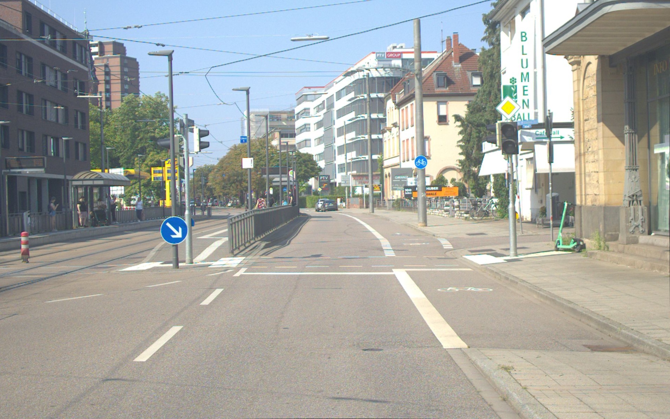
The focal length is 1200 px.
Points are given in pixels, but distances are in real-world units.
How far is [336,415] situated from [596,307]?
819cm

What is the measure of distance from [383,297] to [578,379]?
912cm

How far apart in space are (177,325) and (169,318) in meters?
1.06

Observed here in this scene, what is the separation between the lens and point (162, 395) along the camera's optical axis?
30.9 feet

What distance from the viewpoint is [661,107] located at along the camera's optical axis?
76.8 ft

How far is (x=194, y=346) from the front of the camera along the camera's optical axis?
12.5 m

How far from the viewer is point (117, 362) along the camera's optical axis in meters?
11.3

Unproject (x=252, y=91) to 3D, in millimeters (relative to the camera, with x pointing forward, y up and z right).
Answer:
(36437, 3449, -2440)

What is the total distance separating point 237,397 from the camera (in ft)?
30.3

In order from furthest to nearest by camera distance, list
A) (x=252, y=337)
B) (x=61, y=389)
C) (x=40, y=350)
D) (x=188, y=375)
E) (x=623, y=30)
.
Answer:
(x=623, y=30) → (x=252, y=337) → (x=40, y=350) → (x=188, y=375) → (x=61, y=389)

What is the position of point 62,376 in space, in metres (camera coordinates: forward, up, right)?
(10.55, -1.50, -2.38)

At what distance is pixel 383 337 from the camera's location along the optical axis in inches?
532

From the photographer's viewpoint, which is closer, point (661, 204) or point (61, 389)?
point (61, 389)

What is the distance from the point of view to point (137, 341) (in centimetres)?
1283

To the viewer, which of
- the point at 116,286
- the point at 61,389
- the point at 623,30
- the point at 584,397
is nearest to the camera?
the point at 584,397

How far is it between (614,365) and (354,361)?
2.46 metres

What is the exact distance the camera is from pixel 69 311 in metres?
16.8

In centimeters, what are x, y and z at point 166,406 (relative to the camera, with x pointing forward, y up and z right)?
(882, -148, -123)

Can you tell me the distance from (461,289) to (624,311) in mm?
5499

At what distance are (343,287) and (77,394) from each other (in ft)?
38.8

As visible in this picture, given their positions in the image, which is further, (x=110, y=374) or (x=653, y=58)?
(x=653, y=58)

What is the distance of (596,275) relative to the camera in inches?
836

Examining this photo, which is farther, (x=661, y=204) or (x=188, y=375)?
(x=661, y=204)
